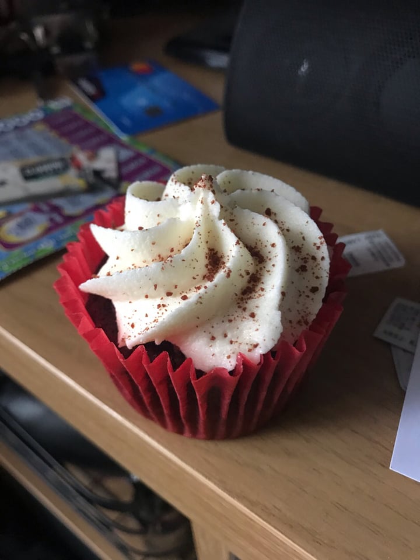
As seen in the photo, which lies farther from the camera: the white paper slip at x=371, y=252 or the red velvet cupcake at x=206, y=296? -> The white paper slip
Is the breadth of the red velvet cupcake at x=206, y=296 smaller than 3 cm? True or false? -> False
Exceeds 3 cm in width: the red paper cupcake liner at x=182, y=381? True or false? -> True
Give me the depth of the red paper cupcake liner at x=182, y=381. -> 17.9 cm
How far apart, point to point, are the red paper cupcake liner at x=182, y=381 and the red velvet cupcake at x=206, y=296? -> 2.0 cm
